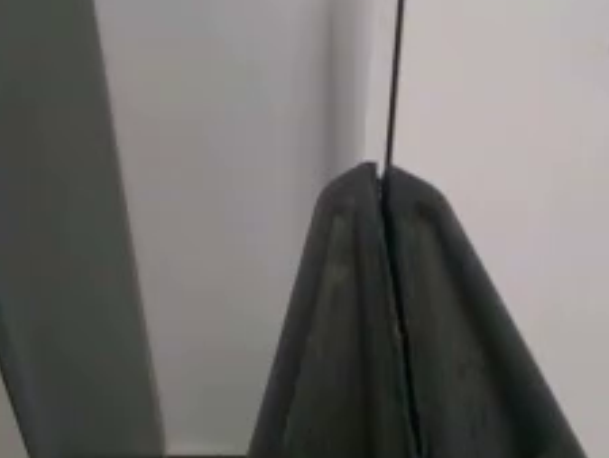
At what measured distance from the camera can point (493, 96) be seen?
330mm

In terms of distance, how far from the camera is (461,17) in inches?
12.12

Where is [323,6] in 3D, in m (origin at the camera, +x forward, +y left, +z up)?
(0.582, -0.011, 0.144)

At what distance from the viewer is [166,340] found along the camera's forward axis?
2.589 feet

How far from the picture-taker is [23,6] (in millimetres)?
427

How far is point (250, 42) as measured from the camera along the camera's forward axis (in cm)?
59.8

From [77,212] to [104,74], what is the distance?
0.381 feet

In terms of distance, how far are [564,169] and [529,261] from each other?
5.0cm

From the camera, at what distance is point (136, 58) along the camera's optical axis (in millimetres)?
610

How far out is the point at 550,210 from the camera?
36.8cm

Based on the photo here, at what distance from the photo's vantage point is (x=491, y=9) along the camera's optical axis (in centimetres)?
30.7

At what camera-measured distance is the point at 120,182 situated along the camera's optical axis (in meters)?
0.659

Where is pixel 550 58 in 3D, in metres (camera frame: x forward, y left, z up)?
(0.320, -0.087, 0.061)

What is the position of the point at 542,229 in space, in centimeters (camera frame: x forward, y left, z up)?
(37.5, -9.9, 0.0)

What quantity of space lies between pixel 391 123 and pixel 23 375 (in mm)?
224
